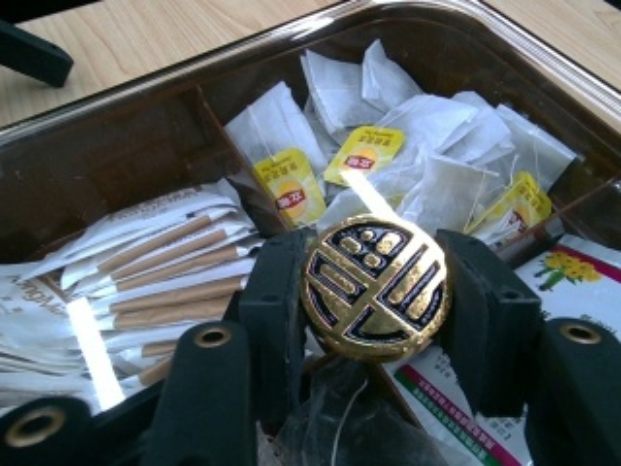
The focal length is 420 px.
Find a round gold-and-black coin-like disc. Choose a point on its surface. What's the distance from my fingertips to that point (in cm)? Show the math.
Where the fingertips would meet: at (366, 257), depth ≈ 11.2 cm
Round gold-and-black coin-like disc: at (375, 288), depth ≈ 8.7 cm
Forward = object depth − fingertip depth = 8.7 − 11.2 = -2.5 cm
Right of the fingertips ≈ 0.0 cm
Down from the fingertips ≈ 0.5 cm
Distance = √(forward² + right² + down²) = √((-2.5)² + 0.0² + 0.5²) = 2.5 cm
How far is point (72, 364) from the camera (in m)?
0.121
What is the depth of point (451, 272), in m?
0.088
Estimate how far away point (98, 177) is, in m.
0.180
